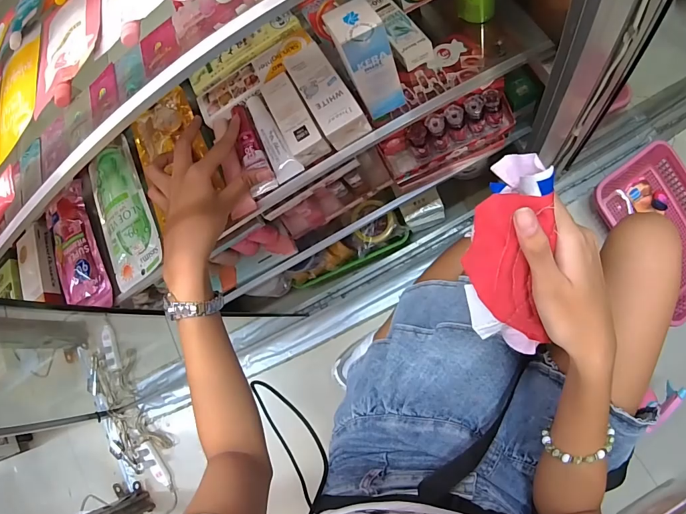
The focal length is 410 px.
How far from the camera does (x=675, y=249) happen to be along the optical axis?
280mm

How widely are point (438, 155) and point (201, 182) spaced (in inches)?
10.79

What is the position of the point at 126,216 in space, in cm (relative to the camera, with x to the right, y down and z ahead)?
(-24.7, -4.5, 42.1)

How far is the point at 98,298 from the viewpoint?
43.8 cm

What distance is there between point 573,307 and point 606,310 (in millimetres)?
30

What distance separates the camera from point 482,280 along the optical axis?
0.261m

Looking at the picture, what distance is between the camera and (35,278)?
1.447 ft

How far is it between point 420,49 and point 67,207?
0.460 meters

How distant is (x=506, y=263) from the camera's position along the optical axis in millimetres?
254

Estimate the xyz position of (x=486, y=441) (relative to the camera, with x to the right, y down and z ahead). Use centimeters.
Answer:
(13.2, 17.1, 33.6)

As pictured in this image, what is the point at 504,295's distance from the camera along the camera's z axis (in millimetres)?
265

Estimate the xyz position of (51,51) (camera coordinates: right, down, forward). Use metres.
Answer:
(-0.227, -0.158, 0.230)

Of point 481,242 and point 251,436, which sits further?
point 251,436

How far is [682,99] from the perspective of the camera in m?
0.646

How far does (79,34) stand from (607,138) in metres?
0.885

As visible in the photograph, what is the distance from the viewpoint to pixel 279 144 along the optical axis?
0.382 metres

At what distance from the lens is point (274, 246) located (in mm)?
587

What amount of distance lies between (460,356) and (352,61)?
0.974 feet

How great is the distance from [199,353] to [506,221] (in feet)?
0.870
